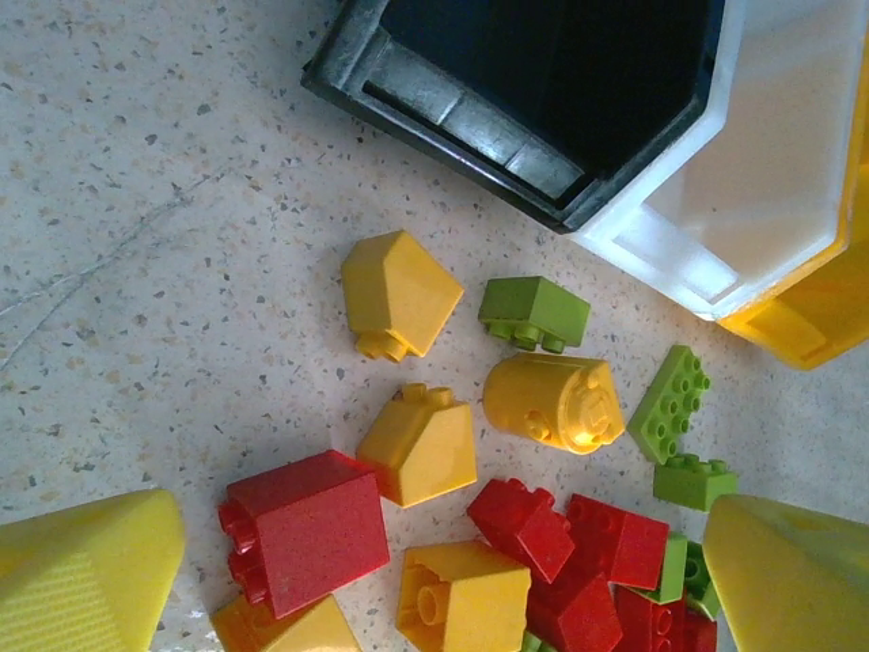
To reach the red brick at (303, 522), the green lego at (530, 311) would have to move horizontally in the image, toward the left.
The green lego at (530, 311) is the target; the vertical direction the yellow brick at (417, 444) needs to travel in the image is up.
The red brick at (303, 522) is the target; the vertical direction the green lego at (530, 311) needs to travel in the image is down.
